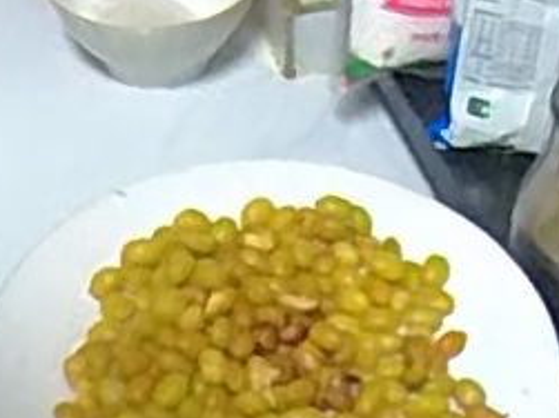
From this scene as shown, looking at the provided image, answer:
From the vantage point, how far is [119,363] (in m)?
0.534

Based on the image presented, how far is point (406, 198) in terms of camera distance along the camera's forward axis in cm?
60.8

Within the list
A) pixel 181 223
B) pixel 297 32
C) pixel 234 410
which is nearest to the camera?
pixel 234 410

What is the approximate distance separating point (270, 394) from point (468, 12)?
25.4 centimetres

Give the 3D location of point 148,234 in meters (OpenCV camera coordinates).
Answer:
(-0.062, 0.012, 0.593)

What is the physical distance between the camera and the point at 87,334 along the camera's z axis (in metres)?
0.560

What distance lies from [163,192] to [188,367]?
0.362ft

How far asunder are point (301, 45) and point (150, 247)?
278 millimetres

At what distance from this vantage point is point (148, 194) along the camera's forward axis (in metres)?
0.610

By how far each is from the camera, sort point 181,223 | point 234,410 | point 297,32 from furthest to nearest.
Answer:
1. point 297,32
2. point 181,223
3. point 234,410

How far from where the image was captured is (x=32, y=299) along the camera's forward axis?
58.0 cm

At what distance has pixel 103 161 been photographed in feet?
3.313

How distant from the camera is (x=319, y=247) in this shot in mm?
591

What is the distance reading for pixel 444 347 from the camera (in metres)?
0.557

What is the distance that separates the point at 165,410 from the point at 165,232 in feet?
0.334

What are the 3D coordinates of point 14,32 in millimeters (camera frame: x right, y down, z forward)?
(-214, -143, 997)

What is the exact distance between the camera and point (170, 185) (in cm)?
61.3

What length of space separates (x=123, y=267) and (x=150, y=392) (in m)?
0.077

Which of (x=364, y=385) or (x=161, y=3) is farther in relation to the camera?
(x=161, y=3)

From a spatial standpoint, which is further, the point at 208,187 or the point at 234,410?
the point at 208,187

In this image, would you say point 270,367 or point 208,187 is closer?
point 270,367

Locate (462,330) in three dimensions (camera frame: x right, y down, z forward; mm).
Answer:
(80, 53, 564)

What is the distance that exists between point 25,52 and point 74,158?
0.316 feet
